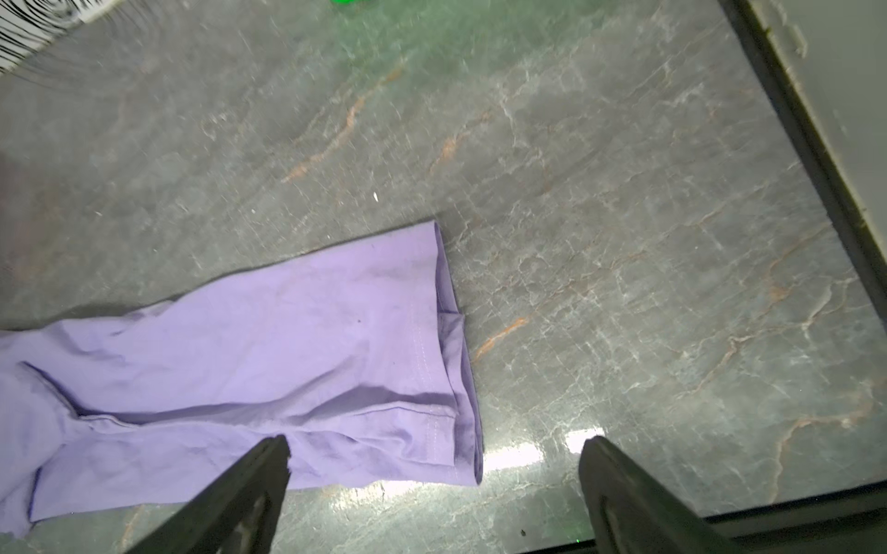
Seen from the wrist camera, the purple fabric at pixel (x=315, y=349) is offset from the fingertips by 11.6 cm left.
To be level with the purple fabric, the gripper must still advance 17.5 cm.
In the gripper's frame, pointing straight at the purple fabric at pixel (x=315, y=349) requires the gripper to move down.
